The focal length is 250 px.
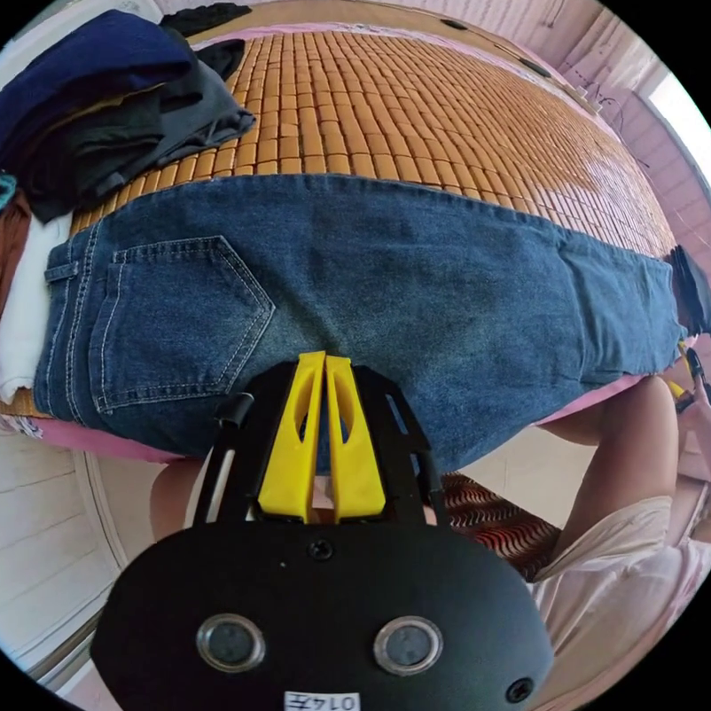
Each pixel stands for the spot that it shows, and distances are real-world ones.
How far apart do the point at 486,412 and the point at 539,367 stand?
0.286 ft

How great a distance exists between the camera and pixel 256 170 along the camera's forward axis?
0.743 ft

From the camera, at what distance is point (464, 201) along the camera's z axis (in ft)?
0.765

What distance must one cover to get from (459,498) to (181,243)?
0.693 meters

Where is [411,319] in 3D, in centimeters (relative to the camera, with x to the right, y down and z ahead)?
(4.7, -2.9, 20.2)

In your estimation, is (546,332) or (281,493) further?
(546,332)

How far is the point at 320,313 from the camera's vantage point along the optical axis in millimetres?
194

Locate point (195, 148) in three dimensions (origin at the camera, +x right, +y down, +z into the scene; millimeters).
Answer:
(-200, -272, 212)

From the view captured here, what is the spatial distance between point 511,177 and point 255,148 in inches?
14.10

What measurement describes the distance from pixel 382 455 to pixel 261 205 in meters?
0.228

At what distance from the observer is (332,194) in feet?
0.690

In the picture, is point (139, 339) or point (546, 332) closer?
point (139, 339)

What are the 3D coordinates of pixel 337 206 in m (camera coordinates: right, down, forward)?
(-0.015, -0.141, 0.211)

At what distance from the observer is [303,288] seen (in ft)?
0.641

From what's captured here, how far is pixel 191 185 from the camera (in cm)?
17.3

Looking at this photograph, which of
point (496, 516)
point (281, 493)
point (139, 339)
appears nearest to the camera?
point (281, 493)

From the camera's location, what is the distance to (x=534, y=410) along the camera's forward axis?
22.5 centimetres

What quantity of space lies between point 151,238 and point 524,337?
38.5 cm

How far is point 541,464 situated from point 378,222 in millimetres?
1221

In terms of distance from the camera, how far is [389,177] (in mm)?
242

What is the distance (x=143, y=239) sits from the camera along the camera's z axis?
0.566ft

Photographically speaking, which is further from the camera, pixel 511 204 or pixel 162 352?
pixel 511 204

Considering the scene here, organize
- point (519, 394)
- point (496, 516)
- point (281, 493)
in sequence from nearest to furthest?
point (281, 493)
point (519, 394)
point (496, 516)
